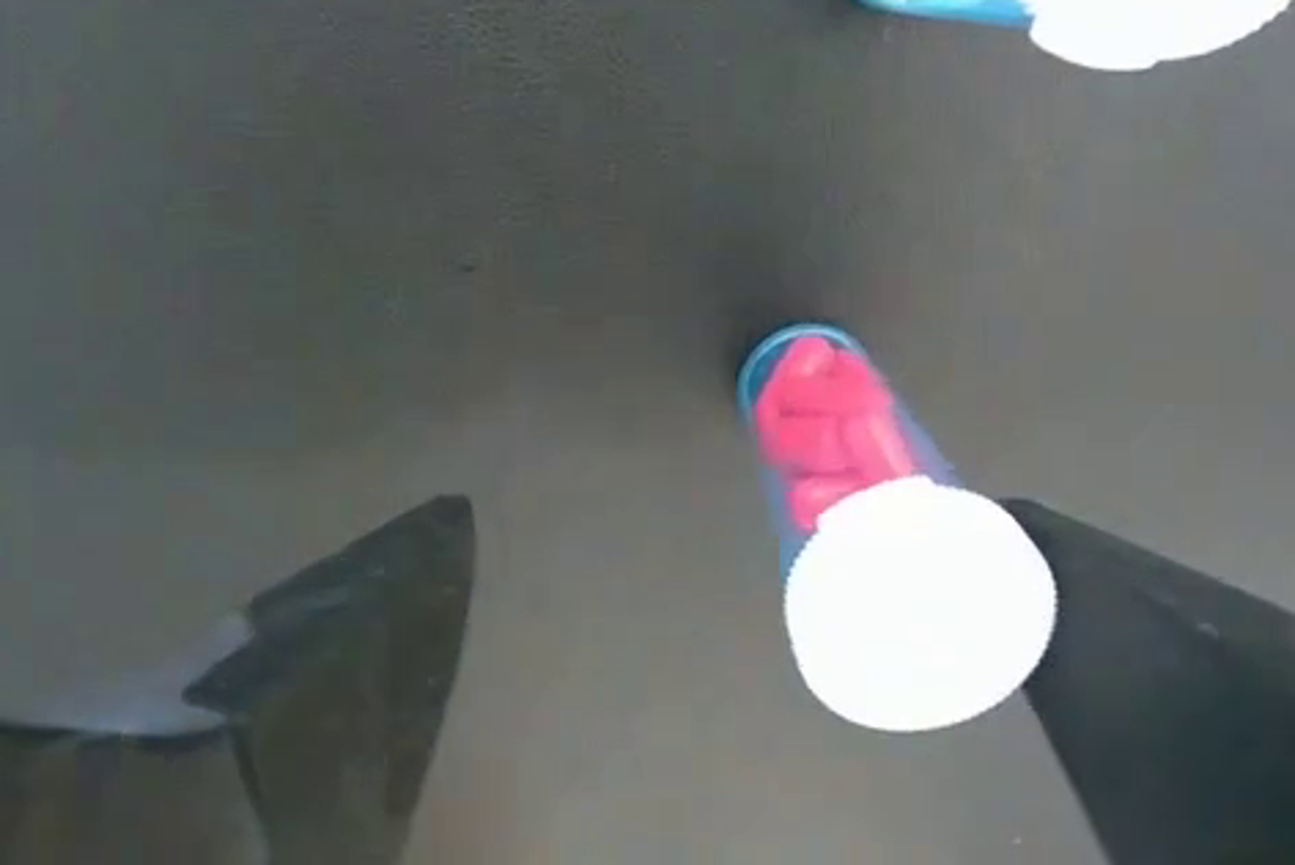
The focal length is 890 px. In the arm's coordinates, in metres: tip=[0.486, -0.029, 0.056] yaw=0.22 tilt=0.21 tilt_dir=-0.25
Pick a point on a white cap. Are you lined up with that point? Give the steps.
White cap: at (871, 536)
Spot straight below the gripper: (737, 535)
Error right in the picture ≈ 0.006 m
Error up in the picture ≈ 0.015 m
Picture right, in the arm's axes = (cos(yaw), sin(yaw)) = (cos(0.22), sin(0.22)) = (0.976, 0.218)
Picture up, in the arm's axes = (-sin(yaw), cos(yaw)) = (-0.218, 0.976)
Move = error right × picture right + error up × picture up = 0.006 × (0.976, 0.218) + 0.015 × (-0.218, 0.976) = (0.003, 0.016) m
New position = tip + move = (0.486, -0.029) + (0.003, 0.016) = (0.489, -0.013) m
Length of the move = √(0.003² + 0.016²) = 0.016 m
Lined up (within 0.02 m)? 0.016 < 0.02, so yes
